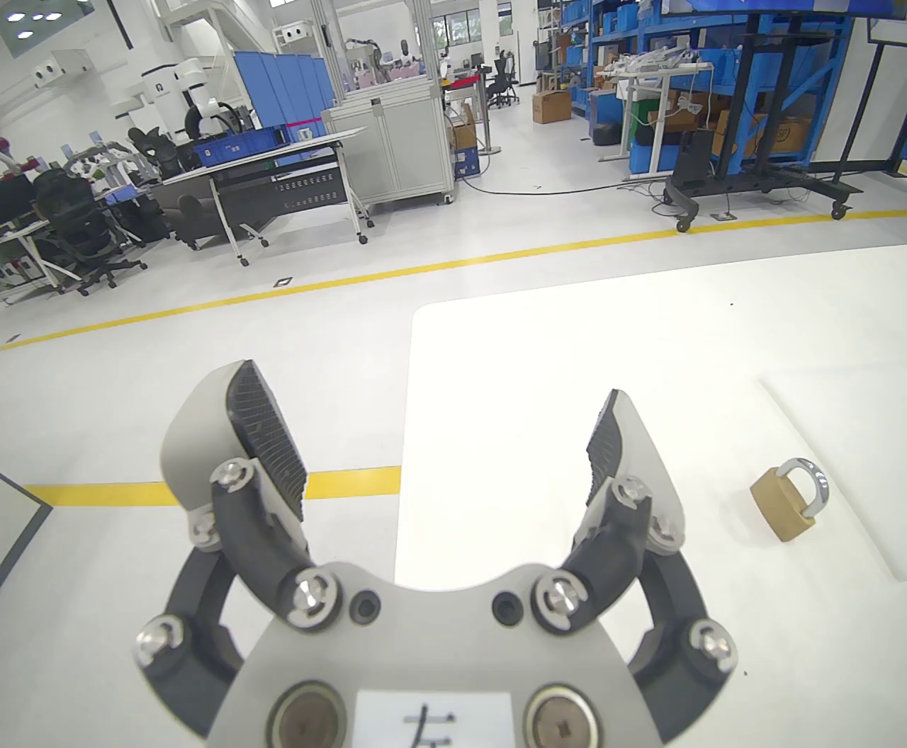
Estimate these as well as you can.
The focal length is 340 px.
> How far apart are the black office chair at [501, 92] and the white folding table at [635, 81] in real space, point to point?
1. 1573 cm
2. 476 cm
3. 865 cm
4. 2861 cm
2
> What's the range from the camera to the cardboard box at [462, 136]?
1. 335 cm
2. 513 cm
1
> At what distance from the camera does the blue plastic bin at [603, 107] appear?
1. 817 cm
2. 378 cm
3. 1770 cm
2
